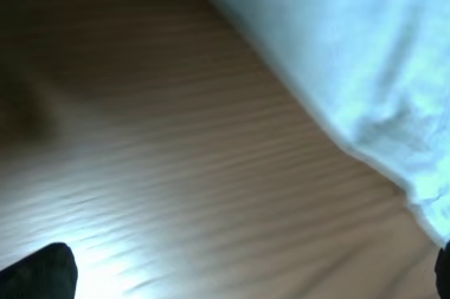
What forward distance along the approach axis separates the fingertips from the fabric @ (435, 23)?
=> Close to 129 millimetres.
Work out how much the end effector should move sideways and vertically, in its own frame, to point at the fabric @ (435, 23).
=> It's 91 millimetres right and 33 millimetres up in the gripper's frame.
